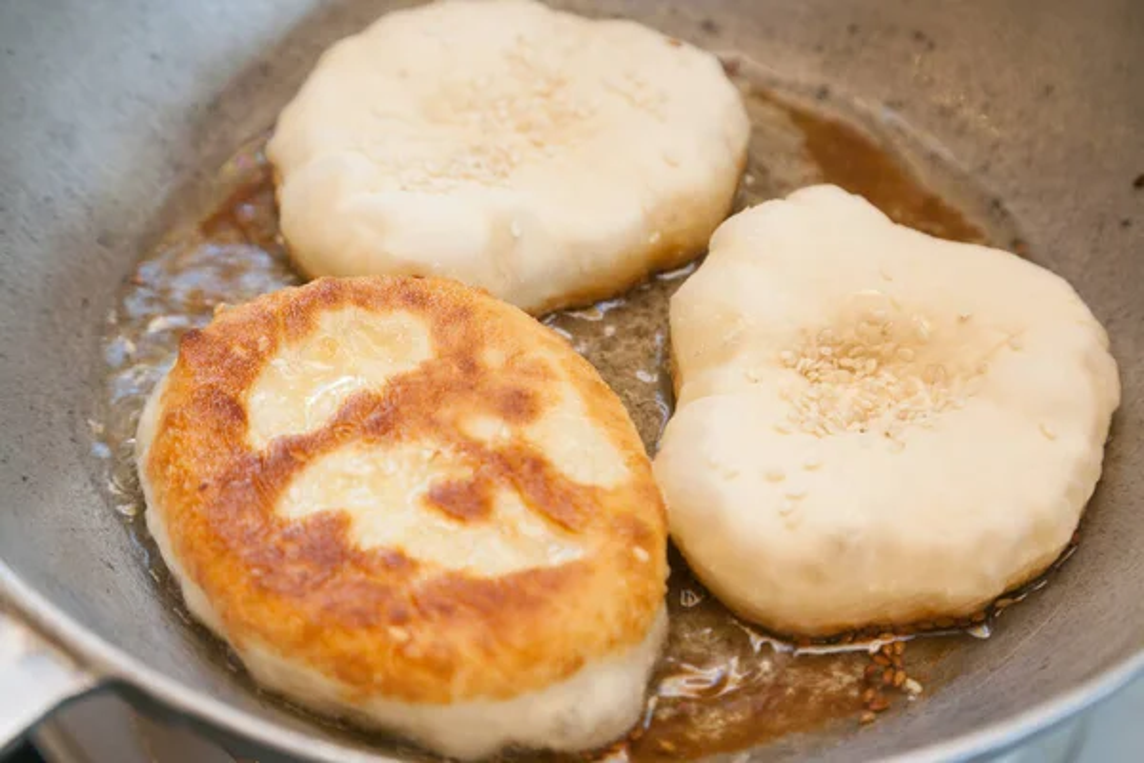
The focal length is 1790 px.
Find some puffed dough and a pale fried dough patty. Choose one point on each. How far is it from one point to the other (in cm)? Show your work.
Puffed dough: at (878, 418), depth ≈ 34.7 cm
Pale fried dough patty: at (410, 514), depth ≈ 31.8 cm
Difference across the image ≈ 9.0 cm
Depth difference = 34.7 − 31.8 = 2.9 cm
Distance = √(difference across the image² + depth difference²) = √(9.0² + 2.9²) = 9.5 cm
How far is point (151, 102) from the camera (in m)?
0.430
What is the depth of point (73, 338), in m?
0.387
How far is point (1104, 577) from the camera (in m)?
0.341
